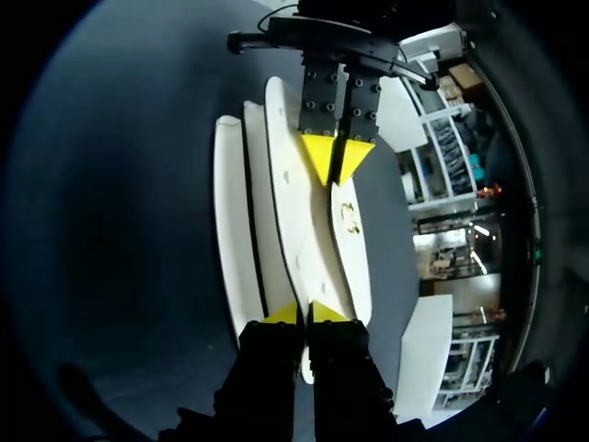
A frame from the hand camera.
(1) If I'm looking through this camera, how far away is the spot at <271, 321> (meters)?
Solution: Around 0.085 meters.
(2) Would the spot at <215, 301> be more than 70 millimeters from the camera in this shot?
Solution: Yes.
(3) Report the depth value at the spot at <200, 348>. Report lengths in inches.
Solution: Around 3.9 inches.
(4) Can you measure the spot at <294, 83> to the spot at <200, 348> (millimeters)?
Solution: Around 331 millimeters.
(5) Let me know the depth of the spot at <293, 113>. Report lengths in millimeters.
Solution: Around 128 millimeters.
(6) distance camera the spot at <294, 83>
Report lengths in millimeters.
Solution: Around 233 millimeters.
